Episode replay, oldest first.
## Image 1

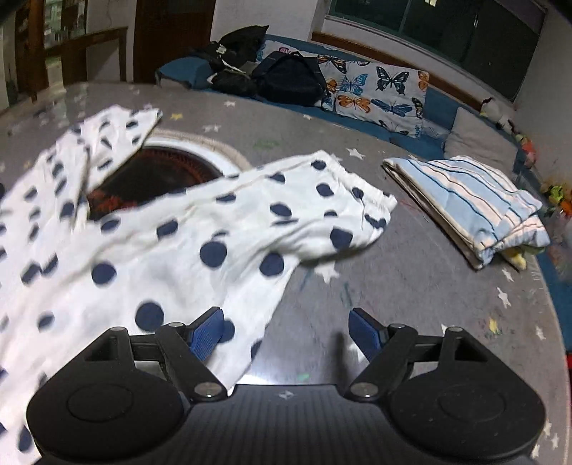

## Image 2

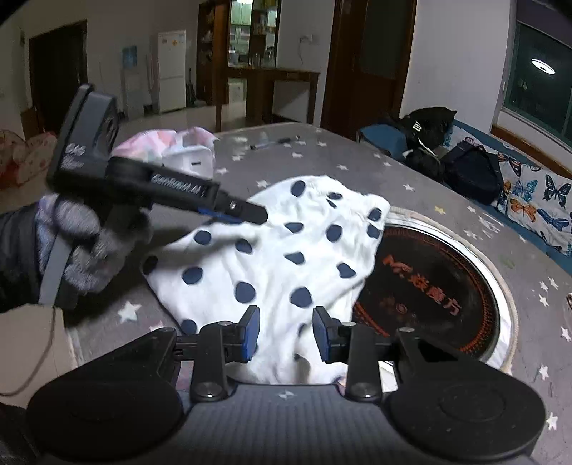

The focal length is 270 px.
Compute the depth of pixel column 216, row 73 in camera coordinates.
Approx. 3516 mm.
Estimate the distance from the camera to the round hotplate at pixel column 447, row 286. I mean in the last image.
Approx. 285 mm.
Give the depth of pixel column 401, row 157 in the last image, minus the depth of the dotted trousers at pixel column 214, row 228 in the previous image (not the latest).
1209 mm.
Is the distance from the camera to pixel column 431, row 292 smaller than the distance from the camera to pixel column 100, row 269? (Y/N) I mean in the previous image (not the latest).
N.
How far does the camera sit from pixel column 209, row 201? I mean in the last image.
Approx. 181 mm.
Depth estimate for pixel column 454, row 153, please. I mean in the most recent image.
Approx. 1291 mm.
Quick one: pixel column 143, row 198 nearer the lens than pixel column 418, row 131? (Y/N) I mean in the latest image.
Y.
